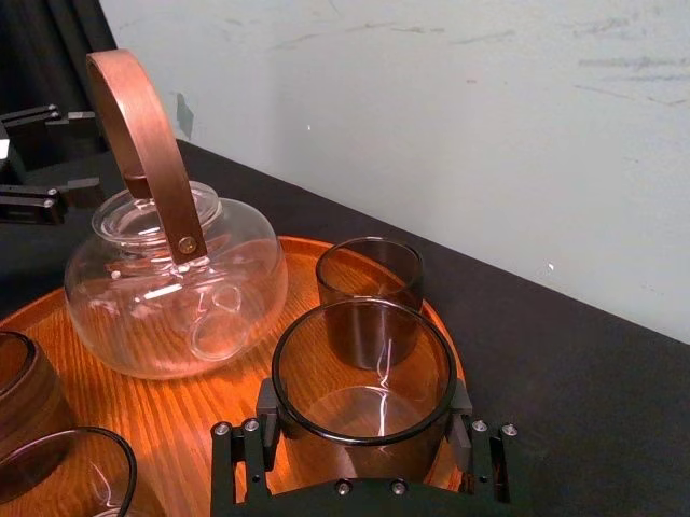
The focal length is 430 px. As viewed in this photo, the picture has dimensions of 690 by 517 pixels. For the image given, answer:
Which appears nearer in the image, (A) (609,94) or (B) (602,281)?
(A) (609,94)

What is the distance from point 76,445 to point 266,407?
0.315 feet

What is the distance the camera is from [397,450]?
149mm

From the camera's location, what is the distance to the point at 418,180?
0.413 meters

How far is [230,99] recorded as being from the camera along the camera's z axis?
2.022ft

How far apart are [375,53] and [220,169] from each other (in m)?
0.345

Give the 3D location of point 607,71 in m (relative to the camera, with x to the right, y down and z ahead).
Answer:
(0.162, -0.120, 0.261)

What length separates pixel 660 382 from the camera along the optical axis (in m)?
0.258

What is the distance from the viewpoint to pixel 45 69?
0.857 meters

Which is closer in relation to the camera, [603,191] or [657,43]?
[657,43]

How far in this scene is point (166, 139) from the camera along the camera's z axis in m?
0.212

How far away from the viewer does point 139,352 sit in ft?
0.832

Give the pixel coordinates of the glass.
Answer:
[362,372]

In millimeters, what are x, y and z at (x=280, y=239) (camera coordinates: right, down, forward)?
(-62, -24, 400)

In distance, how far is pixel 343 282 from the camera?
291mm

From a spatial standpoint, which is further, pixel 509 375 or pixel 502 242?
pixel 502 242

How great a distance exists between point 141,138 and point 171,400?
15.9 cm

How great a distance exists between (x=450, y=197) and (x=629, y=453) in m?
0.243
